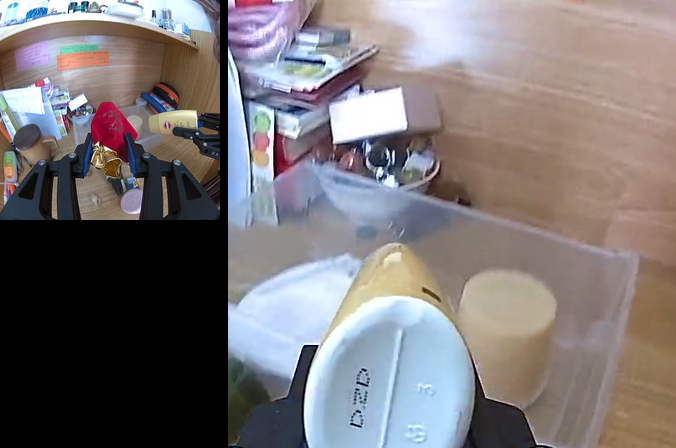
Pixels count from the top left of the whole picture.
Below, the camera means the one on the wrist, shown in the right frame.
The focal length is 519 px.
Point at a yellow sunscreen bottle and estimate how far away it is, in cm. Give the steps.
Position in the image: (389, 400)
Edge pixels: (322, 344), (470, 420)
Size in the image = √((470 − 322)² + (420 − 344)²) = 166 px
Real size ≈ 2.7 cm
Distance = focal length × real size ÷ size in the image = 519 × 2.7 ÷ 166 = 8.4 cm
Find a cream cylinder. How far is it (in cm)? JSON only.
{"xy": [510, 333], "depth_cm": 25.7}
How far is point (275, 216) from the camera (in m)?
0.386
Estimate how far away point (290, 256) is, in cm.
41.5
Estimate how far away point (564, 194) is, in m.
0.442
